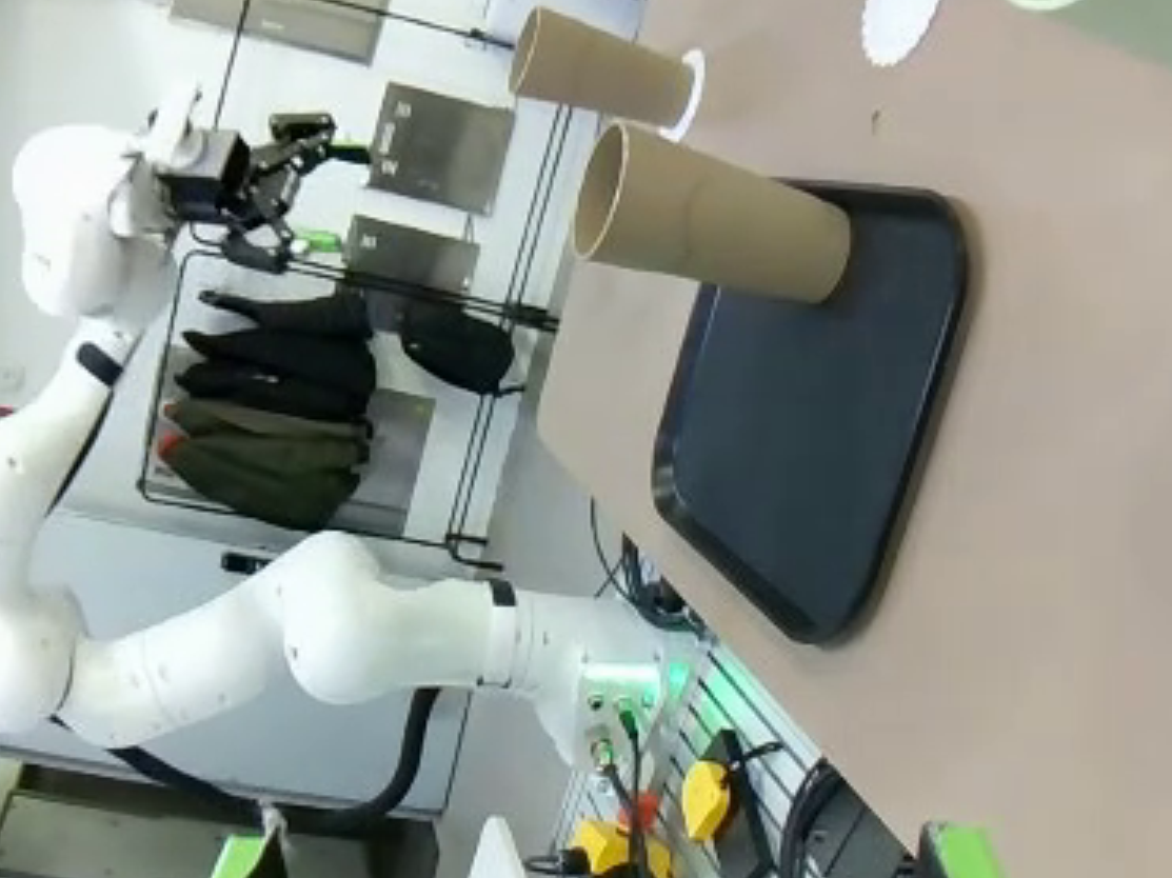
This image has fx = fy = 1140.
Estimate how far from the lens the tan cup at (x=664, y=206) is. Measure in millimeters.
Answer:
626 millimeters
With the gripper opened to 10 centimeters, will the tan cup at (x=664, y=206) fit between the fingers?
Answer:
Yes
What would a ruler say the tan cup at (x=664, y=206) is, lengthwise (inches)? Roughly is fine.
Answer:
7 inches
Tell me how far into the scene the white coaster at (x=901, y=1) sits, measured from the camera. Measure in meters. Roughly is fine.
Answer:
0.66 meters
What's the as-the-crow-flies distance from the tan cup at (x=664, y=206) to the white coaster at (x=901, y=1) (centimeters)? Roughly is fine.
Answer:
22 centimeters
